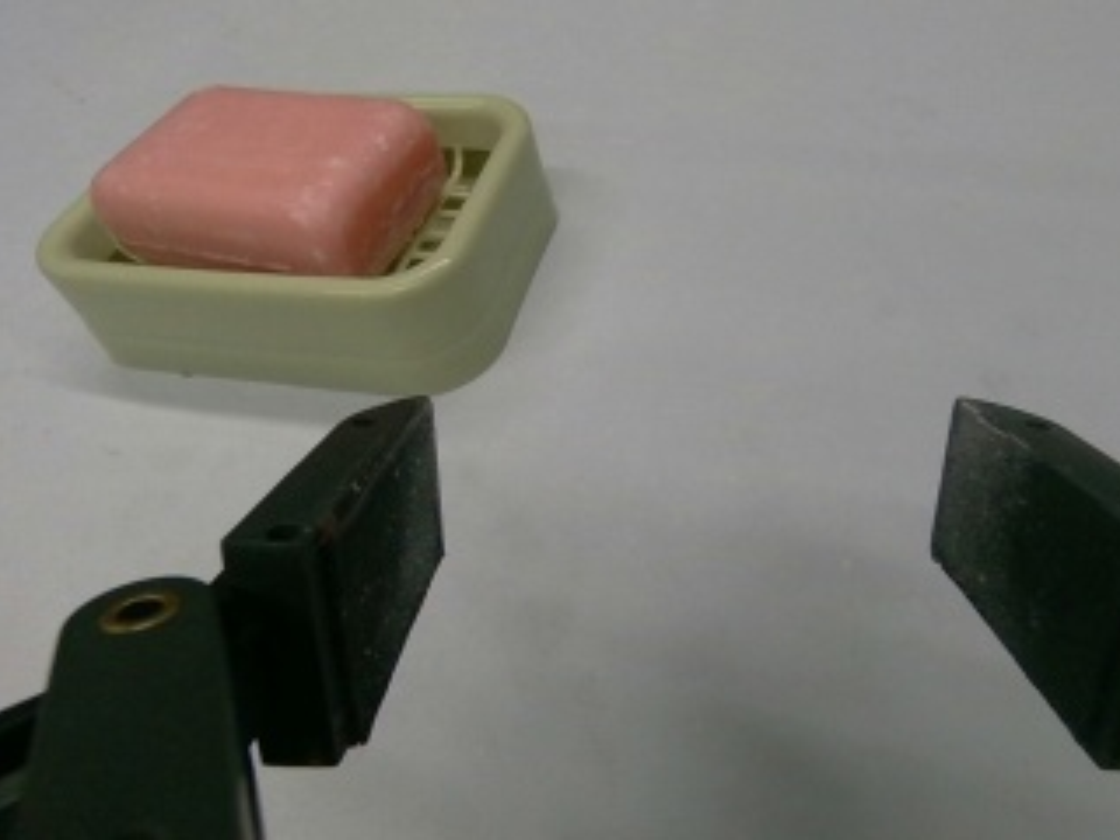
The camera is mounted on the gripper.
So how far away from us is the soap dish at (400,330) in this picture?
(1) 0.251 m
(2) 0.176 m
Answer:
2
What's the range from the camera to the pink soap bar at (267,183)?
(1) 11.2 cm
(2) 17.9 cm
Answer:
2
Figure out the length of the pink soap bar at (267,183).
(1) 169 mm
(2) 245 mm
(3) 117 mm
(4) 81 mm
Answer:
4
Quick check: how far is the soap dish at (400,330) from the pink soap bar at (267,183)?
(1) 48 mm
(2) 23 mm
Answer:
1
